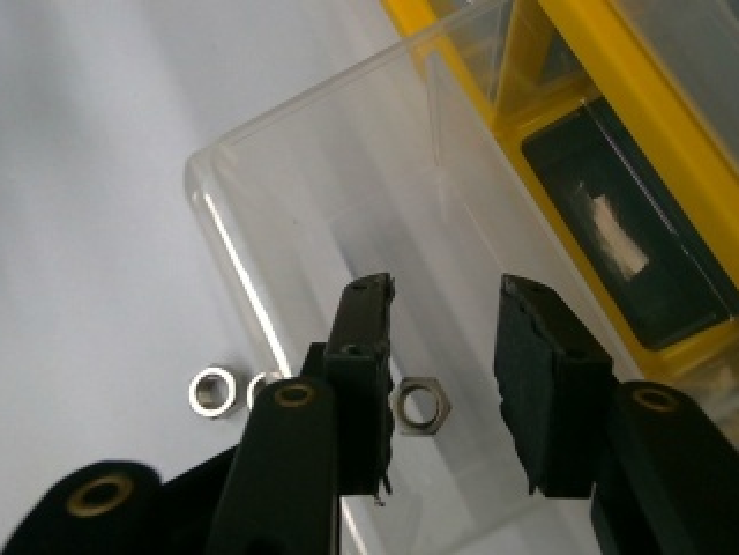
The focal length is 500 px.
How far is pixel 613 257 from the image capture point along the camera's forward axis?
0.640ft

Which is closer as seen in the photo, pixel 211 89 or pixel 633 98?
pixel 633 98

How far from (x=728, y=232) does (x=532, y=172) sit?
0.361ft

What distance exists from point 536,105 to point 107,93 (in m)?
0.223

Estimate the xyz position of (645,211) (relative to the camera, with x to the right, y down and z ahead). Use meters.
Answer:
(0.111, -0.026, 0.195)

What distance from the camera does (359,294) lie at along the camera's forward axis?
0.324 feet

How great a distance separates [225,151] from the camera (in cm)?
14.0

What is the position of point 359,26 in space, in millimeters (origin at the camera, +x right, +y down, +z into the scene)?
(-5, -131, 263)

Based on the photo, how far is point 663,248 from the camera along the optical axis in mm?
191

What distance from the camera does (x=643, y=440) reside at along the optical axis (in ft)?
0.195

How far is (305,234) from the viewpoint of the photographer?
0.239 meters

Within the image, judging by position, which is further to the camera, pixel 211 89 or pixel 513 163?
pixel 211 89

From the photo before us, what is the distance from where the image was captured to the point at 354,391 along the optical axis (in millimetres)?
77

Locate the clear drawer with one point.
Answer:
[287, 209]

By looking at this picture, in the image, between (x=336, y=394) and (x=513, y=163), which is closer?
(x=336, y=394)

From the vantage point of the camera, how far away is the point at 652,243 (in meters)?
0.193

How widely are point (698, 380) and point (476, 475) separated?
0.303 feet
